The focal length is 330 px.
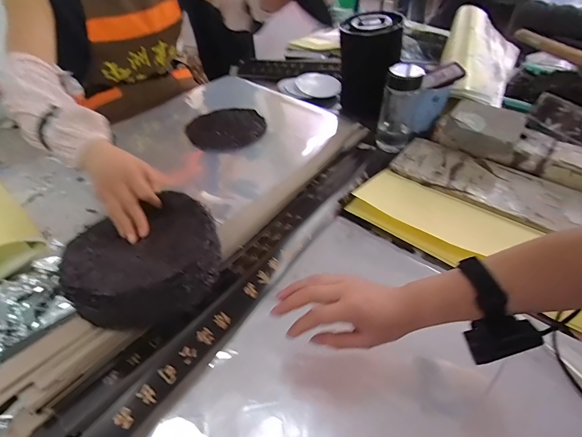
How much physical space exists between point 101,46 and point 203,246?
25.21 inches

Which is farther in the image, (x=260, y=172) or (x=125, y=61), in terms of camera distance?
(x=260, y=172)

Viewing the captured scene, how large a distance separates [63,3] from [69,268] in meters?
0.611

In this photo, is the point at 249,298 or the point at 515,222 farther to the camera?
the point at 515,222

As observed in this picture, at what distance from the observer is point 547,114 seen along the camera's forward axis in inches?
28.05

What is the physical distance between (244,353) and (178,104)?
874mm

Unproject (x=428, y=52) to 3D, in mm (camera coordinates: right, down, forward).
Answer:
(457, -551, 1108)

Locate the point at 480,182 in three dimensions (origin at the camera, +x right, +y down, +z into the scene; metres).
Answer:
(0.408, -0.079, 0.721)

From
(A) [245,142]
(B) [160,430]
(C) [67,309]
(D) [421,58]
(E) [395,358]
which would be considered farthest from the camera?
(D) [421,58]

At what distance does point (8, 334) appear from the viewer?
1.460ft

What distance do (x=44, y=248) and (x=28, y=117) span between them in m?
0.213

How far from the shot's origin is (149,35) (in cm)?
82.5

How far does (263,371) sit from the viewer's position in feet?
1.523

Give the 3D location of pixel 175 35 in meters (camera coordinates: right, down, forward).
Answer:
(-0.316, -0.502, 0.914)

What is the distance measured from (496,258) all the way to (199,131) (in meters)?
0.709

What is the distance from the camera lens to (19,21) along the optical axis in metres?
0.647

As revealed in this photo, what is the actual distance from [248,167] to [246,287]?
0.750 meters

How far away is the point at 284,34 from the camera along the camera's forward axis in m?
1.765

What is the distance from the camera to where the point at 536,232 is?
2.060 feet

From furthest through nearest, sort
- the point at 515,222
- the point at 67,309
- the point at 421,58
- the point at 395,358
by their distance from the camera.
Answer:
the point at 421,58, the point at 515,222, the point at 395,358, the point at 67,309

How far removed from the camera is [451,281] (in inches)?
13.90

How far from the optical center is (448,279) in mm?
355

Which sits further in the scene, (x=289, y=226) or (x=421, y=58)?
(x=421, y=58)
